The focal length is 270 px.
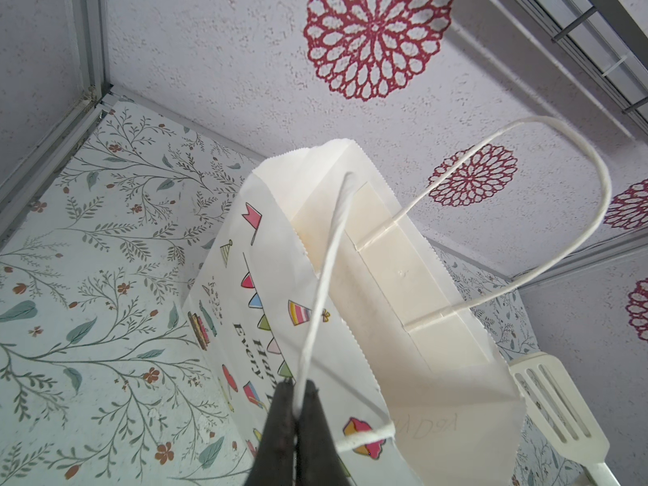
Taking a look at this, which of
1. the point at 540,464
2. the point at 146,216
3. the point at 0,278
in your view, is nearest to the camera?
the point at 0,278

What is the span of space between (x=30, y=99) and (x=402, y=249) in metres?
0.516

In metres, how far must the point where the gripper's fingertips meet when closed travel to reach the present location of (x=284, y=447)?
0.028

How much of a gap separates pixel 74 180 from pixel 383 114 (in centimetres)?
50.6

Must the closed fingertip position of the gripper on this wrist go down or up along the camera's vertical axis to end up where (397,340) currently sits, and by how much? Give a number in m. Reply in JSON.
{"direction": "down", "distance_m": 0.032}

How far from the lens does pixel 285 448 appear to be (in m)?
0.065

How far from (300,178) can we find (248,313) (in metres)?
0.107

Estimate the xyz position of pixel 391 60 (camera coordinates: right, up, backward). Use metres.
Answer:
(0.107, 0.275, -0.447)

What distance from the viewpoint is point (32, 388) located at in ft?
0.783

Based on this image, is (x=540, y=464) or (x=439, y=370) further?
(x=540, y=464)

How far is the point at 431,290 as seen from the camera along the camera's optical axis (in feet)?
0.741

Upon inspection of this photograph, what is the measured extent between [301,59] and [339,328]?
1.465 ft

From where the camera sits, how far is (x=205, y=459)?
29.4 centimetres

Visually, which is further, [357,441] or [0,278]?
[0,278]

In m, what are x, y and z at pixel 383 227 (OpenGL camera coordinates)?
(0.048, 0.012, -0.232)

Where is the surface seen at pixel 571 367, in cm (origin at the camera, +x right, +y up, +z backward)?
(64.7, -30.7, -79.3)

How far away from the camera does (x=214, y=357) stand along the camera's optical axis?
0.297 metres

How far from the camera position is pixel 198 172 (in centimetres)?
45.3

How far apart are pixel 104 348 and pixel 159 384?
7.3 centimetres

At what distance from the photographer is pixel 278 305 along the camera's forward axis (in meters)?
0.164

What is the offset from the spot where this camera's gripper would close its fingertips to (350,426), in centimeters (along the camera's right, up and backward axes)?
(2.4, -3.3, -4.0)

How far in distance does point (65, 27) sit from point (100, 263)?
0.338 m

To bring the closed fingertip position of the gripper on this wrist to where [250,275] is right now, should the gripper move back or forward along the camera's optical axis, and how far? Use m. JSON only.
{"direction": "forward", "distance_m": 0.083}

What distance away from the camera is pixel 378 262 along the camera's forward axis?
24.2 centimetres

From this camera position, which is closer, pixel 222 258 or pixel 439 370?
pixel 222 258

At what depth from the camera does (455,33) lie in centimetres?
42.2

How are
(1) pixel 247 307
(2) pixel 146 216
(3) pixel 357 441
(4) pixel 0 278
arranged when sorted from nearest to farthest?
(3) pixel 357 441
(1) pixel 247 307
(4) pixel 0 278
(2) pixel 146 216
